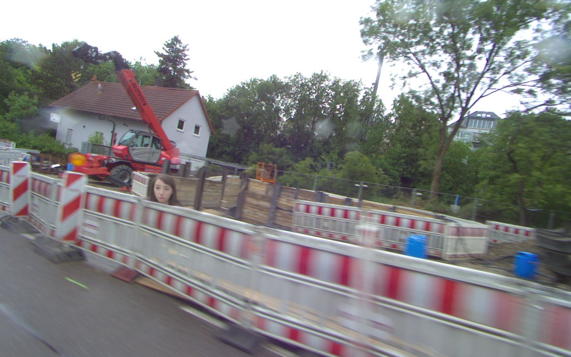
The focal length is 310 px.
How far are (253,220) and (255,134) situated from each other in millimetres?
47469

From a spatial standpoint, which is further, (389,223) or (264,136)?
(264,136)

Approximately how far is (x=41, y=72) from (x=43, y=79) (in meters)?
1.03

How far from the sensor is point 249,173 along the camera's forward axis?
79.8 ft

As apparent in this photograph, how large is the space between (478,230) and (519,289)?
2871mm

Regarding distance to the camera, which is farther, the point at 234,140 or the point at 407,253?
the point at 234,140

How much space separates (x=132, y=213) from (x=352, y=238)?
19.7 ft

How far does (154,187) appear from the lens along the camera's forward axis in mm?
11623

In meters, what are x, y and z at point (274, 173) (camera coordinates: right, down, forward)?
(-0.81, -0.37, 23.66)

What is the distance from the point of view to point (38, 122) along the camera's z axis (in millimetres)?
27089

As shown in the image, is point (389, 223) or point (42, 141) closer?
point (389, 223)

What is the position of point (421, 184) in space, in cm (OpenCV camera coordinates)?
(1889, 79, 4235)

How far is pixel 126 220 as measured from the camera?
4394 millimetres

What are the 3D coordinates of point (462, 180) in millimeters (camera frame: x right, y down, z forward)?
(24092, 327, 41568)

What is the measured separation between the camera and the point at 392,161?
43885 millimetres

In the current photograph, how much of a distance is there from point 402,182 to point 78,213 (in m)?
47.9

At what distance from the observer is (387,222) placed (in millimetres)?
8426

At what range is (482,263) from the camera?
879cm

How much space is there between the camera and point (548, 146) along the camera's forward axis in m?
16.8

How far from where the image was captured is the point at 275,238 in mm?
8963

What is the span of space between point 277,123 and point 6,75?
37.6 metres

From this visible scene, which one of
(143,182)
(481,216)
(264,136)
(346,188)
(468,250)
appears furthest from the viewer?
(264,136)

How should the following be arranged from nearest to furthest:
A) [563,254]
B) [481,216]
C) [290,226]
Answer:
[563,254] → [290,226] → [481,216]
